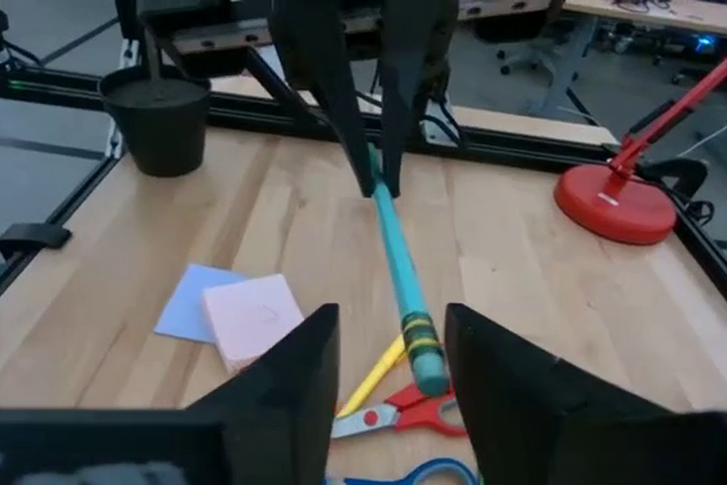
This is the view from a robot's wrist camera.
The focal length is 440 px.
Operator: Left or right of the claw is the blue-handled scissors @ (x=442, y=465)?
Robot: right
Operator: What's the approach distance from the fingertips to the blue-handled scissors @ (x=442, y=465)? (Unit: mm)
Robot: 133 mm
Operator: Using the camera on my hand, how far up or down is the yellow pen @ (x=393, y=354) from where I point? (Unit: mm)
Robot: down by 160 mm
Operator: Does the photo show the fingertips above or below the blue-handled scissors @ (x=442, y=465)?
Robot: above
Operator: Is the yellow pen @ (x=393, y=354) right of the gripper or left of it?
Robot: right
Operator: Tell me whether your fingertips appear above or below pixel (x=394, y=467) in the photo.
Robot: above
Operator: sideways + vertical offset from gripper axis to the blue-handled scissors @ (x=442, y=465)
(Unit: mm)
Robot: right by 54 mm, down by 194 mm
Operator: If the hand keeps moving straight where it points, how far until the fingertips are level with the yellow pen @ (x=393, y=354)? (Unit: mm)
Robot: 215 mm
